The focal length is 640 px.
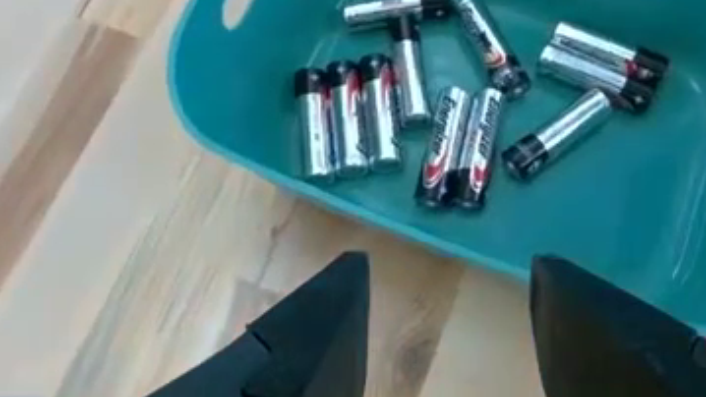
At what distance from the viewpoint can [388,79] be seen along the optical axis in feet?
0.881

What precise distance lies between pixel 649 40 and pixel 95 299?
25.6cm

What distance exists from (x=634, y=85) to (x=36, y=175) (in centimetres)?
26.0

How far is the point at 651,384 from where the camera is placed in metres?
0.064

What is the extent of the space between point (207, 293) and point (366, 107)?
0.100 metres

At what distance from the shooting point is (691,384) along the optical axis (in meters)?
0.062

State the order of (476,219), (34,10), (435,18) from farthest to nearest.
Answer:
(34,10)
(435,18)
(476,219)

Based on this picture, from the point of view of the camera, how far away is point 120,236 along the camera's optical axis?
10.86 inches

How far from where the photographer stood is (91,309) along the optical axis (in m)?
0.268

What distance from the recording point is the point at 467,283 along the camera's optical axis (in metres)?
0.253

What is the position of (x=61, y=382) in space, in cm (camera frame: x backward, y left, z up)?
(-26.0, 11.4, -7.2)

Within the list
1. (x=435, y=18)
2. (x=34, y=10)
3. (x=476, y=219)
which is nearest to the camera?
(x=476, y=219)

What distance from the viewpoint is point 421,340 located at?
9.77 inches

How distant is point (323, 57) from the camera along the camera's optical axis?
0.936ft

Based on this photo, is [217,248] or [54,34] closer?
[217,248]

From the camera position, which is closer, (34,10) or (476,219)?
(476,219)

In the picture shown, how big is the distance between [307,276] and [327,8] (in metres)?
0.119

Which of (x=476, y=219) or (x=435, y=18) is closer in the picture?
(x=476, y=219)

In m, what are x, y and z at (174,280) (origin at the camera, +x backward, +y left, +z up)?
(-0.267, 0.073, -0.033)

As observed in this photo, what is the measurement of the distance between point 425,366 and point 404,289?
1.21 inches

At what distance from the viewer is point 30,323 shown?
269 mm

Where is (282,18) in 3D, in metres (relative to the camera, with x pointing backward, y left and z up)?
(-0.261, 0.028, 0.074)

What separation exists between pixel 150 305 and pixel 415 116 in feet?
0.435
